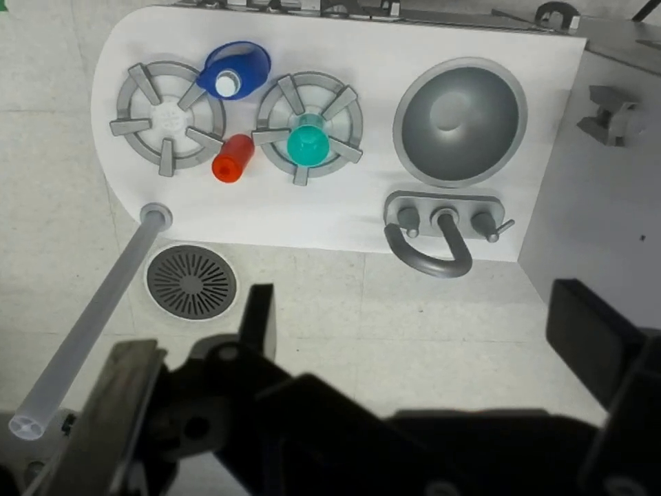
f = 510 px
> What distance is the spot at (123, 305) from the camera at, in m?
About 1.25 m.
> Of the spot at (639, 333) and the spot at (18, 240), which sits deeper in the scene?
The spot at (18, 240).
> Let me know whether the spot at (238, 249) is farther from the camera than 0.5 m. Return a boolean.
True
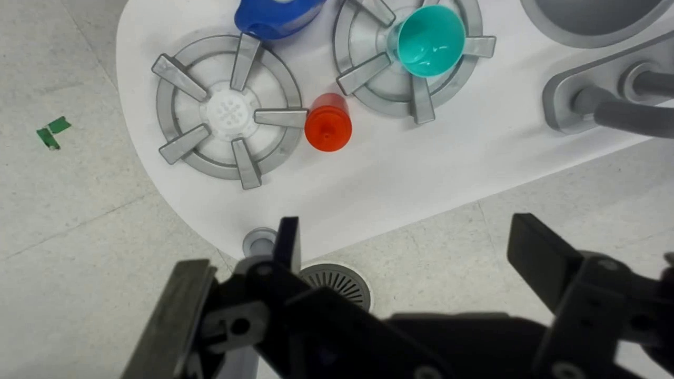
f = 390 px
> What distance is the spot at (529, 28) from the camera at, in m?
About 0.34 m.
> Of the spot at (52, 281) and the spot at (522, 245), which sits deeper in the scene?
The spot at (52, 281).
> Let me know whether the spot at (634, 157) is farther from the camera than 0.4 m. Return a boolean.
True
